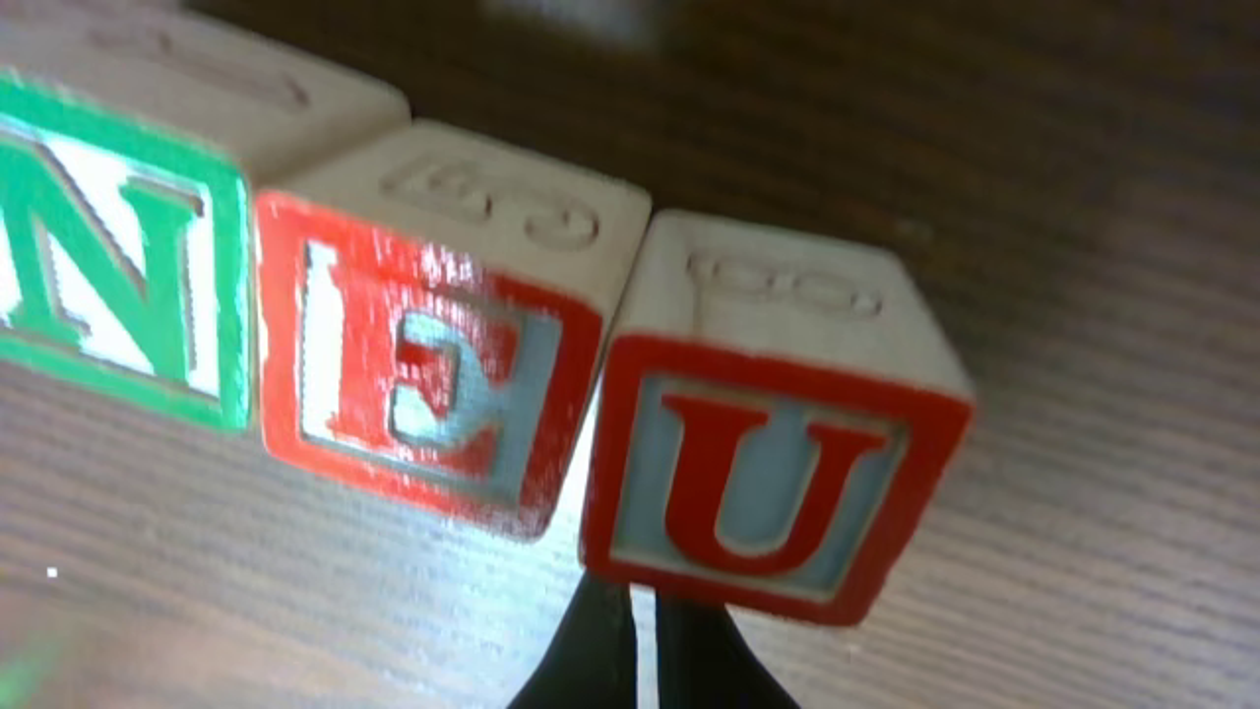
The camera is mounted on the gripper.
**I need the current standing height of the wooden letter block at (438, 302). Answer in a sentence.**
The wooden letter block at (438, 302) rises 3.1 cm from the table.

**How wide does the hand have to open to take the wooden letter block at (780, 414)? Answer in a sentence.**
The real width of the wooden letter block at (780, 414) is roughly 2.9 cm.

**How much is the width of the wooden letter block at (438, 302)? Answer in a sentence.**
Width-wise, the wooden letter block at (438, 302) comes in at 2.9 cm.

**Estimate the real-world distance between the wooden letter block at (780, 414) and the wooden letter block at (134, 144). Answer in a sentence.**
In the real scene, the wooden letter block at (780, 414) and the wooden letter block at (134, 144) are separated by 5.5 cm, point to point.

